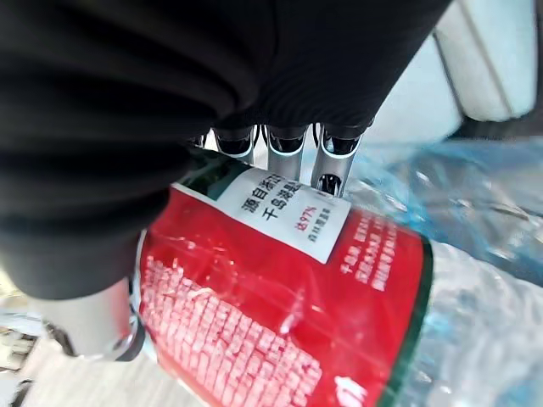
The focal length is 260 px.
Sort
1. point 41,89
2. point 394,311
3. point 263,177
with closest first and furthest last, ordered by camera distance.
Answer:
point 41,89 → point 394,311 → point 263,177

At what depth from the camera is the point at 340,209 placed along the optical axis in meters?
0.09

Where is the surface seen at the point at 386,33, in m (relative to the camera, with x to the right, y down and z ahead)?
(0.023, -0.035, 0.049)

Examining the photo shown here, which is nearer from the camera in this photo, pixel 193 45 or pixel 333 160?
pixel 193 45

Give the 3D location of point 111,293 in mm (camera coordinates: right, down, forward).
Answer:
(-41, 21, 69)

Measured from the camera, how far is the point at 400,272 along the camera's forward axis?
0.08 m

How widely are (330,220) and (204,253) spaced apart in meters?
0.04

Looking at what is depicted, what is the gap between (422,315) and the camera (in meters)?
0.07

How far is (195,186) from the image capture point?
0.09 metres

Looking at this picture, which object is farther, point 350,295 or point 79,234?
point 350,295

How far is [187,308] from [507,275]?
0.10 meters

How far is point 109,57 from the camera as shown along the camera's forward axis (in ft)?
0.12

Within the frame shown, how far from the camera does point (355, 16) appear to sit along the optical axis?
4.4 centimetres

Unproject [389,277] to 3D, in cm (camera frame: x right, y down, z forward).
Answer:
(3.7, 1.9, 7.5)

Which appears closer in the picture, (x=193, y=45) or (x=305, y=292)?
(x=193, y=45)

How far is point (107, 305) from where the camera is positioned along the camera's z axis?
70mm

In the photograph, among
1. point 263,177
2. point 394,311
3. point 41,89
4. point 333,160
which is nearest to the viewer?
point 41,89

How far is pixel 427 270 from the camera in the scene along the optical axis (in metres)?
0.08

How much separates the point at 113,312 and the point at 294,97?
0.252 ft

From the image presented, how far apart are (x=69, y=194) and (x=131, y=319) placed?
0.05 metres

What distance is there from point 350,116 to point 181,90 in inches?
1.95

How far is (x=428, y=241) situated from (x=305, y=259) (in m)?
0.04

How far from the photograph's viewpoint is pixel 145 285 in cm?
8.2
